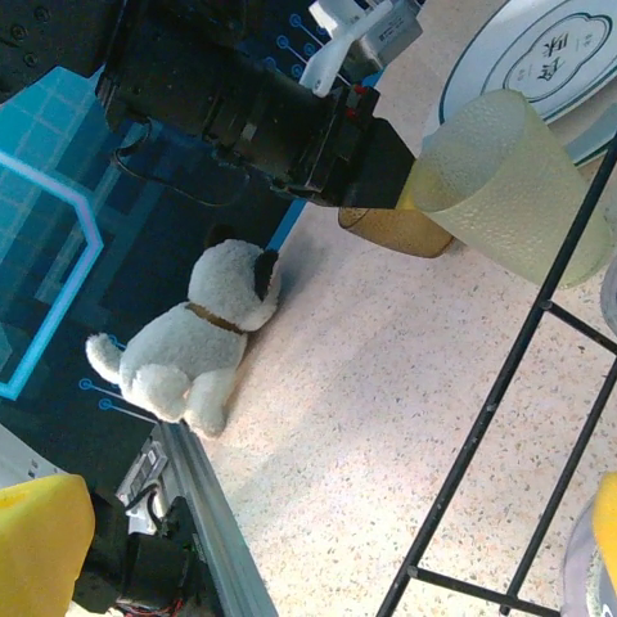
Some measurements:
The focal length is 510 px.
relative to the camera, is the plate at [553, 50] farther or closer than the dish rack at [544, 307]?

farther

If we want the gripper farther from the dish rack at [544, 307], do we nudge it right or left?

left

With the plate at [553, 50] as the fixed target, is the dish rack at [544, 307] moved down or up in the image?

up

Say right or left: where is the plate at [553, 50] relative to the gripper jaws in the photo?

right

